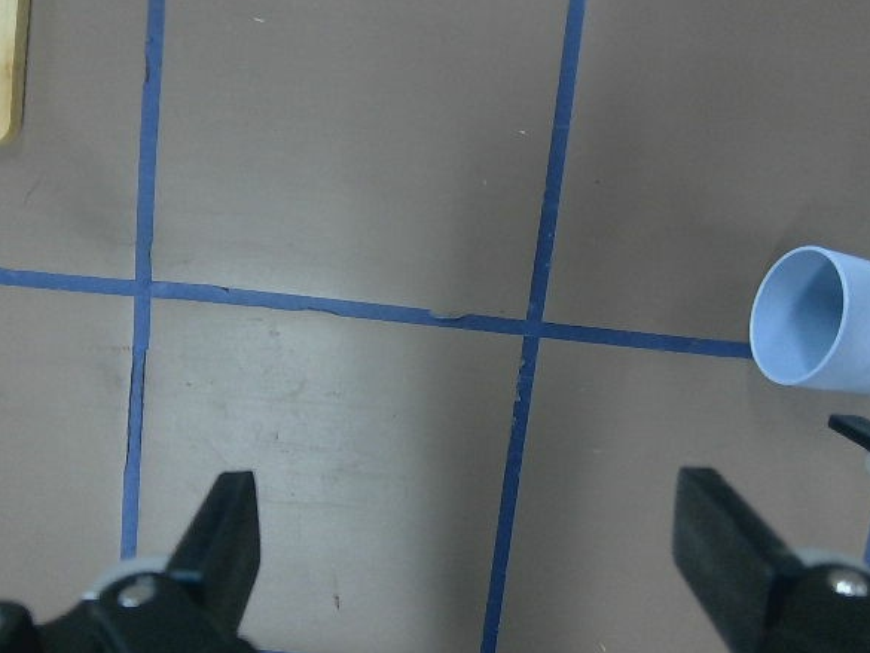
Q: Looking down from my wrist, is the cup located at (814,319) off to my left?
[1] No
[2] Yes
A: [1]
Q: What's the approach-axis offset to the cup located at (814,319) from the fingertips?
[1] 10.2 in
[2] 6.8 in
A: [1]
